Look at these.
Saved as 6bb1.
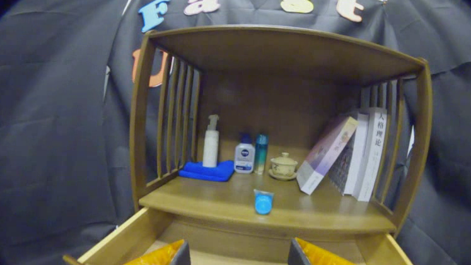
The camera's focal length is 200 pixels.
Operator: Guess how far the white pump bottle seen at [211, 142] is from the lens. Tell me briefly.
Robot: I'd say 616 millimetres.
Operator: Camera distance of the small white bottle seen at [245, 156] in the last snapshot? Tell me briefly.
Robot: Estimated at 608 millimetres.
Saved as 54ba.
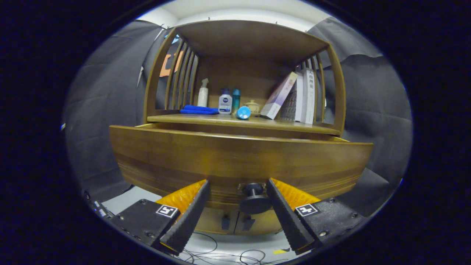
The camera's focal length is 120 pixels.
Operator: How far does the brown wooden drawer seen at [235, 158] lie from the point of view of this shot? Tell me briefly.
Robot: Close to 133 millimetres.
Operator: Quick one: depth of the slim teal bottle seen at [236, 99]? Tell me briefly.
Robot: It's about 531 millimetres away.
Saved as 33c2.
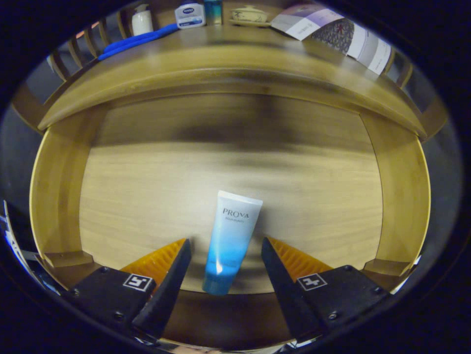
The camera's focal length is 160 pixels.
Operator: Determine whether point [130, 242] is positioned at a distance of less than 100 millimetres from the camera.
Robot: No.
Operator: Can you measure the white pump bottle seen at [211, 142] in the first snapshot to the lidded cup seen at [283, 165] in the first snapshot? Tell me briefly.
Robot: roughly 227 millimetres
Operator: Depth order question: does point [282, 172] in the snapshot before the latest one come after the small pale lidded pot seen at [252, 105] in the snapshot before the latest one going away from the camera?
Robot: No.
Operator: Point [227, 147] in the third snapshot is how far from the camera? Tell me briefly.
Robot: It's about 188 millimetres away.
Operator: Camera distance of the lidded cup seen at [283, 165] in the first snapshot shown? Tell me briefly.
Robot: About 552 millimetres.
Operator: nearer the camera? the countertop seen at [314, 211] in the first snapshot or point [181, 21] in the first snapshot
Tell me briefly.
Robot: The closer one is the countertop seen at [314, 211] in the first snapshot.
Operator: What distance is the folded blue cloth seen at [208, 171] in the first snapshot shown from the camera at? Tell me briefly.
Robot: The depth is 531 millimetres.
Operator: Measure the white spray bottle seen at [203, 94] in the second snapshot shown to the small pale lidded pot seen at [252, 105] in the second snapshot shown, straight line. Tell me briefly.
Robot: Close to 232 millimetres.
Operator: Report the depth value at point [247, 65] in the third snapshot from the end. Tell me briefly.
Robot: 540 millimetres from the camera.
